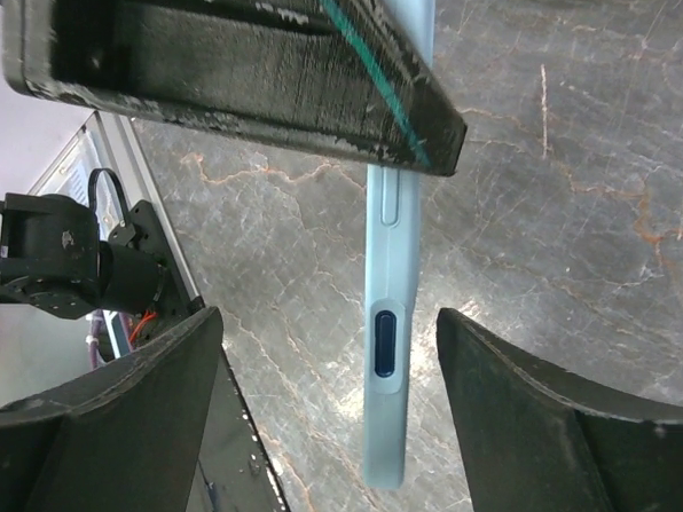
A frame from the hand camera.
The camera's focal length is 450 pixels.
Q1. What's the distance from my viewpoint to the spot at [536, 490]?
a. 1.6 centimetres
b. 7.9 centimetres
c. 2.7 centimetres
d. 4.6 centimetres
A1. b. 7.9 centimetres

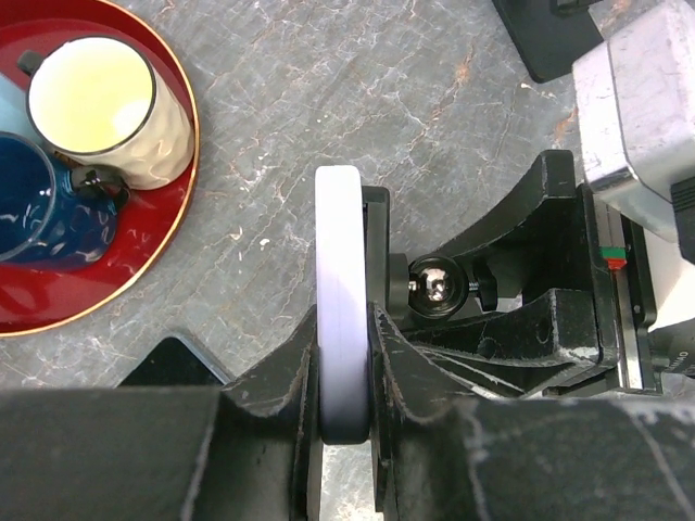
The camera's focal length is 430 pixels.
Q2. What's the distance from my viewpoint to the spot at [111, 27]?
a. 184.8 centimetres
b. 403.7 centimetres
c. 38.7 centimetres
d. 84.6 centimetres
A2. c. 38.7 centimetres

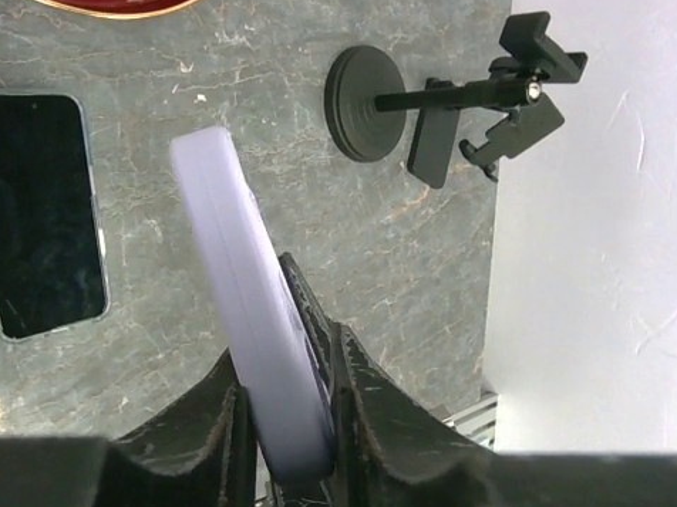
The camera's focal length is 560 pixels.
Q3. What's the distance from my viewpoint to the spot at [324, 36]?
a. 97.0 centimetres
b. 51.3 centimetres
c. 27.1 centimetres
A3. b. 51.3 centimetres

